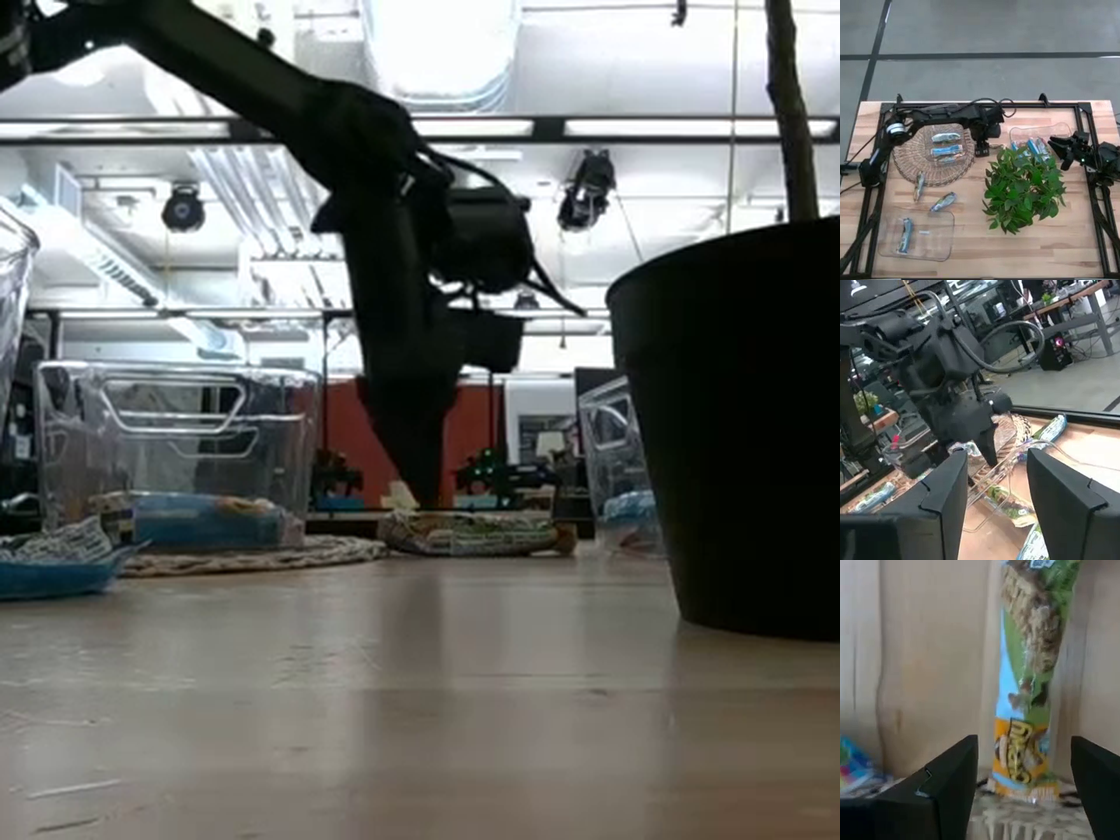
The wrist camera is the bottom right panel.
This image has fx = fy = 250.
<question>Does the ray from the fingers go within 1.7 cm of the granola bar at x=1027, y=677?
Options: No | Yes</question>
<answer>No</answer>
